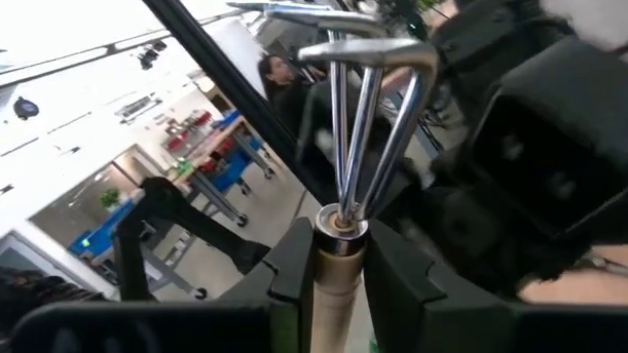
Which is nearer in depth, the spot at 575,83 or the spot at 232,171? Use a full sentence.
The spot at 575,83 and the spot at 232,171 differ in depth, and the closer of them is the spot at 575,83.
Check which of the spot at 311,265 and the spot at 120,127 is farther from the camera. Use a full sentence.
Between the spot at 311,265 and the spot at 120,127, the one lying at greater depth is the spot at 120,127.
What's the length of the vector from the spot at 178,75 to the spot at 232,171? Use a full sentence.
The 3D distance between the spot at 178,75 and the spot at 232,171 comes to 1.95 meters.
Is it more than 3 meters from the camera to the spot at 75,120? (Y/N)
Y.
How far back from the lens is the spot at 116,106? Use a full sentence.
The z-distance from the camera to the spot at 116,106 is 4.76 meters.
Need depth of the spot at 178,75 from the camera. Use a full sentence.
Seen from the camera, the spot at 178,75 lies at a depth of 5.21 meters.
